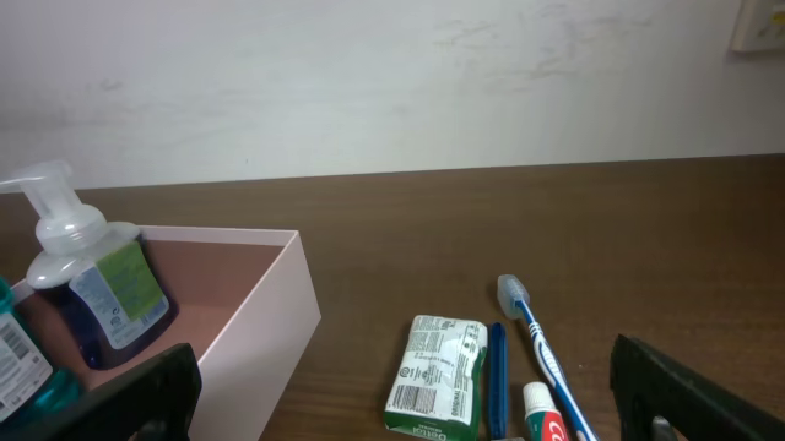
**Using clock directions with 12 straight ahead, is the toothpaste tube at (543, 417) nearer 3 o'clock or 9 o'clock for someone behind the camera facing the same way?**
3 o'clock

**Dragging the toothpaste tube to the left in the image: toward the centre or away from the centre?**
Toward the centre

